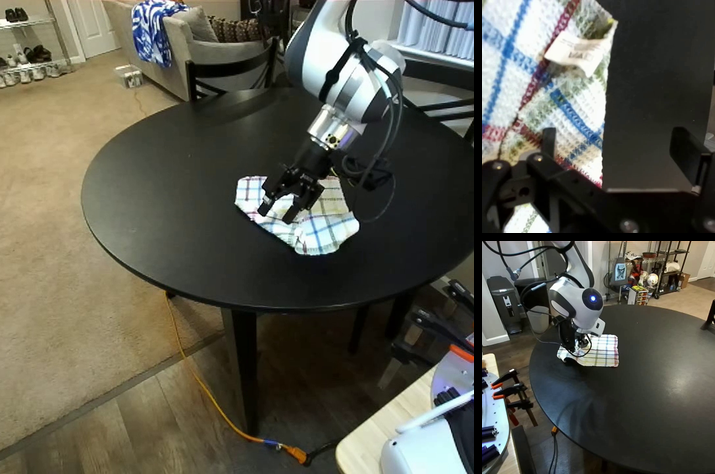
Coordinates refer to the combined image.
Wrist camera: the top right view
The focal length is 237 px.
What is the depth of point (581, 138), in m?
0.175
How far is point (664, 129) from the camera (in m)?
0.291
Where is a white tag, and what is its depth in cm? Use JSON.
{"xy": [576, 53], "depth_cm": 14.1}
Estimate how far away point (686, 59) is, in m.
0.263
